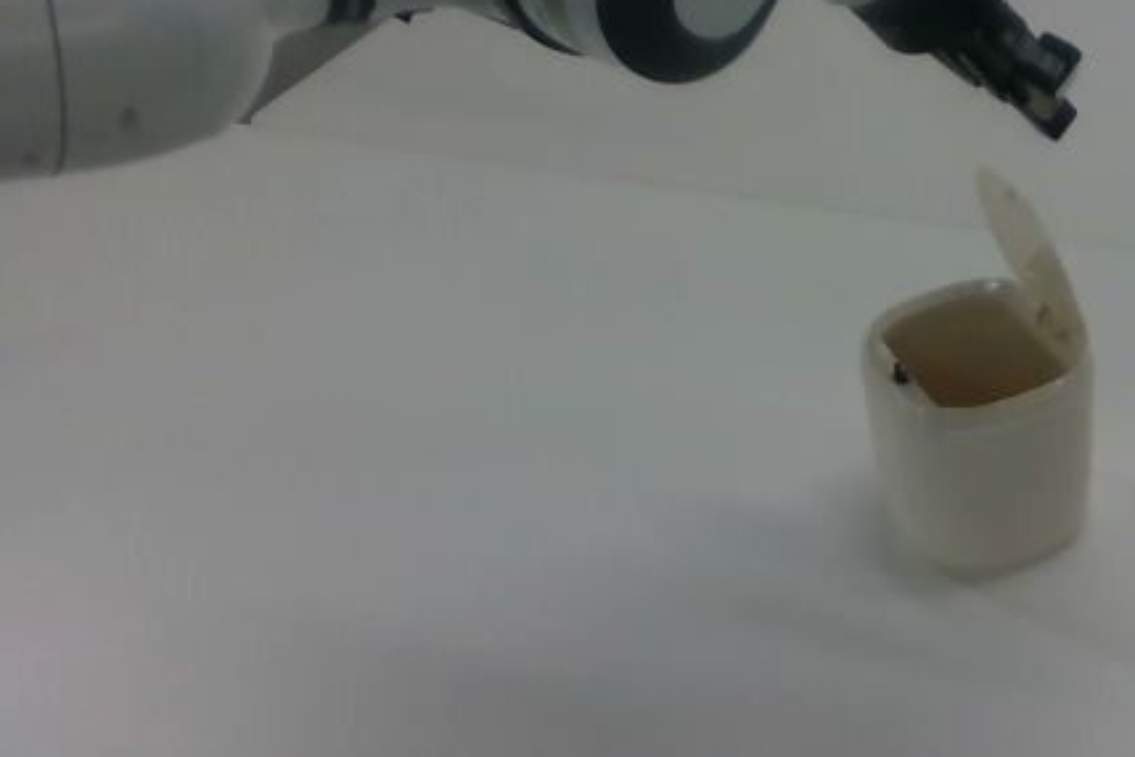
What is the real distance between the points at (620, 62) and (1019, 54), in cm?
22.4
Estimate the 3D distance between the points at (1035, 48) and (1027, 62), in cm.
0.9
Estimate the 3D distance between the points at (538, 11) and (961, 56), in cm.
23.0
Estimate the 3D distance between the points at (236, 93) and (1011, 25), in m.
0.392
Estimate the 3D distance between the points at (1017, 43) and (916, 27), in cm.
5.5
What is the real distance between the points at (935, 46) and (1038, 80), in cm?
5.4
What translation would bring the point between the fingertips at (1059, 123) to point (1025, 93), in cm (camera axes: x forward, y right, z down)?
-4.2, -2.7, -1.1
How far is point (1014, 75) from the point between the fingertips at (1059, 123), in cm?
6.9
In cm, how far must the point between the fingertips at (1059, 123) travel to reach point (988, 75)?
8.8
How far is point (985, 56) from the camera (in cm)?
81.6
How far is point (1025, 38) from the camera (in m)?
0.797
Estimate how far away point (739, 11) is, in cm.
67.3
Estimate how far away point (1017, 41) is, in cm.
79.8
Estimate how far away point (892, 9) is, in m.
0.768
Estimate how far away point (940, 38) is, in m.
0.785
